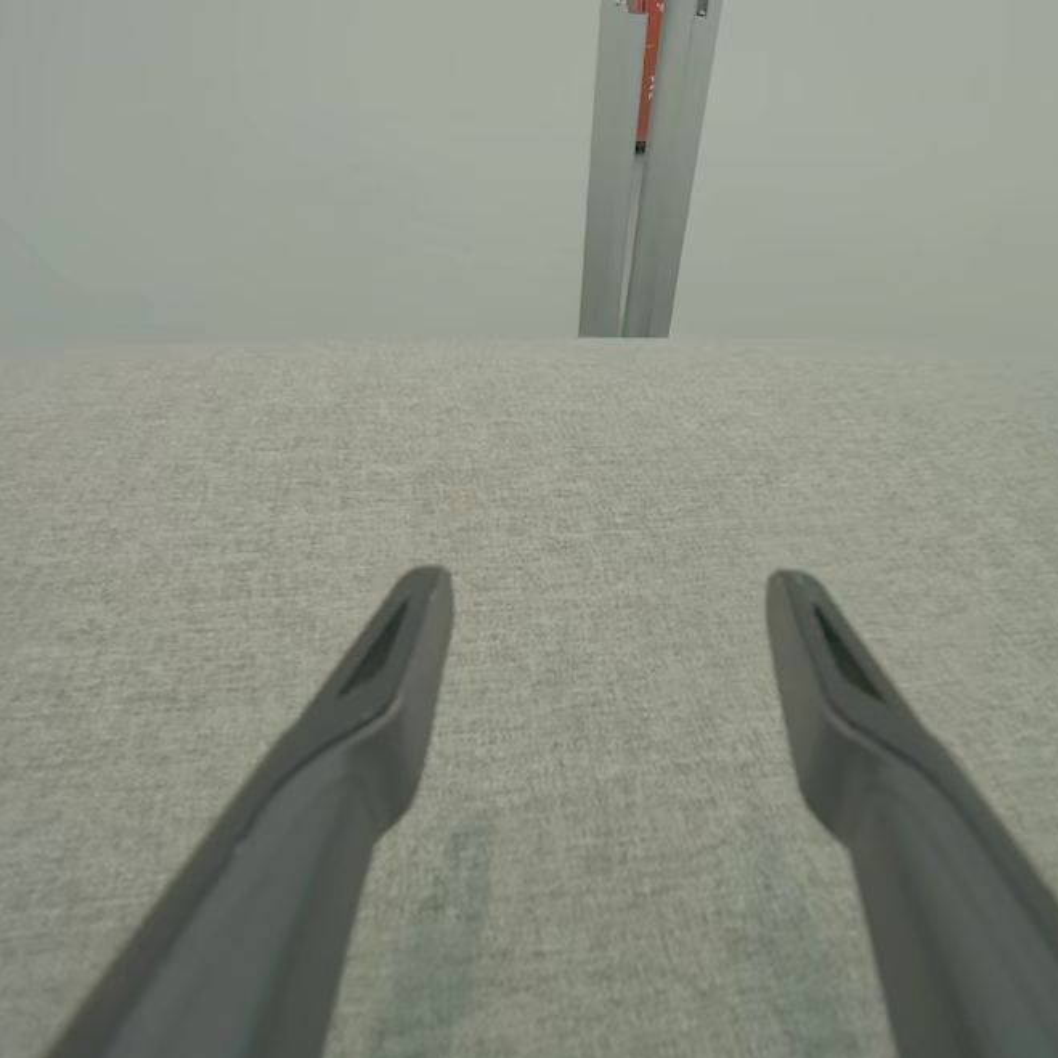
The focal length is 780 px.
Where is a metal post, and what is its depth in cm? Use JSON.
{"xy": [663, 162], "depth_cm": 55.7}
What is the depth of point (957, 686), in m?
0.162
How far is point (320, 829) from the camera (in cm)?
7.1
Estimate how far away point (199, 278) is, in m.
0.548
